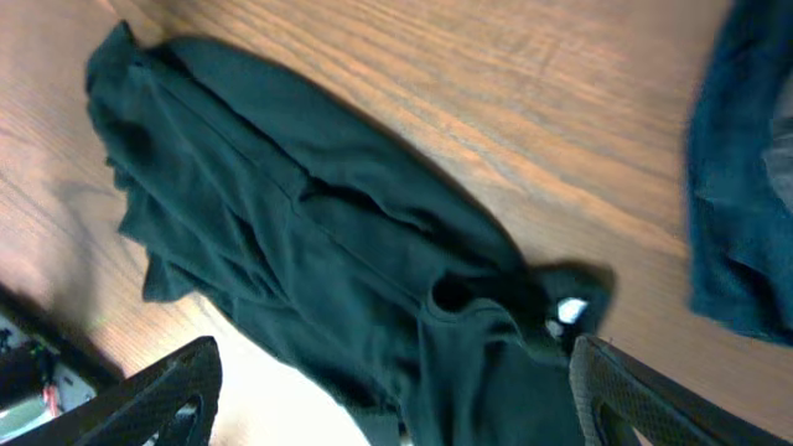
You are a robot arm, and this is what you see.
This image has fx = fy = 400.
- Which way must the camera pan, left or right, for the navy cloth near <744, 186> to leave the frame without ever passing the middle?
- left
- Suppose a robot must pull the navy cloth near <744, 186>, not push it, so it ends up further off-centre in the image. Which side of the navy cloth near <744, 186> should the gripper hold, left or right?
- right
